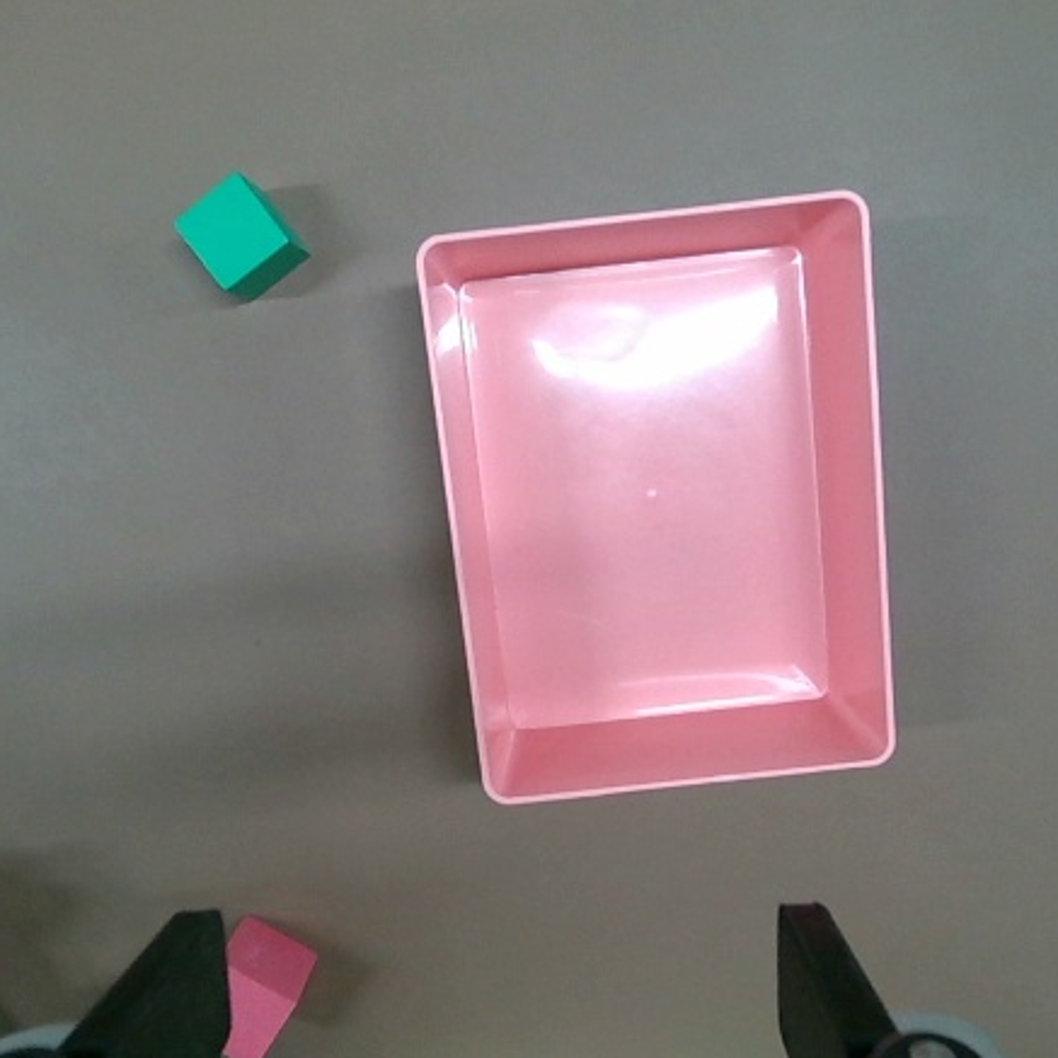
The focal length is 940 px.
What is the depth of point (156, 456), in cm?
61.1
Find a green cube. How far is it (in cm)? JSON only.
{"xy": [233, 228], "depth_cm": 54.0}
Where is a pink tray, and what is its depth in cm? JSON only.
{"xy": [652, 381], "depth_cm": 60.3}
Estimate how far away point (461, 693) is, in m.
0.641
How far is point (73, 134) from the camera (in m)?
0.574
